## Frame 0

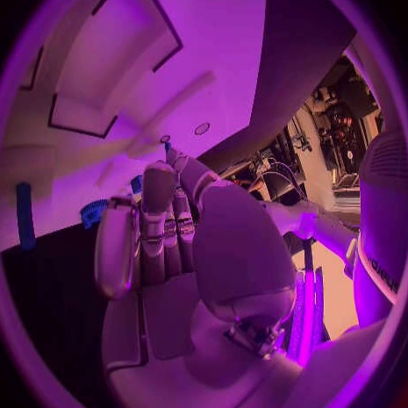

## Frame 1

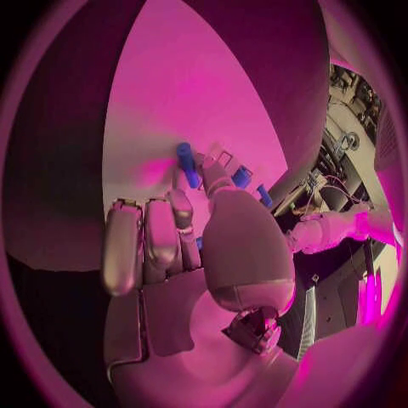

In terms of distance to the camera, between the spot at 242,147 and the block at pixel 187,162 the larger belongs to the spot at 242,147.
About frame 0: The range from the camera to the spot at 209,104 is 11.3 cm.
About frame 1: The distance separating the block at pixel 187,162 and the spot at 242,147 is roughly 8.5 cm.
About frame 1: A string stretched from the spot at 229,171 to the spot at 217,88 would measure 8.7 cm.
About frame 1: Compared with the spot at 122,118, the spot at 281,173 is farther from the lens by 21.9 cm.
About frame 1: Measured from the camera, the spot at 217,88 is 8.3 cm away.
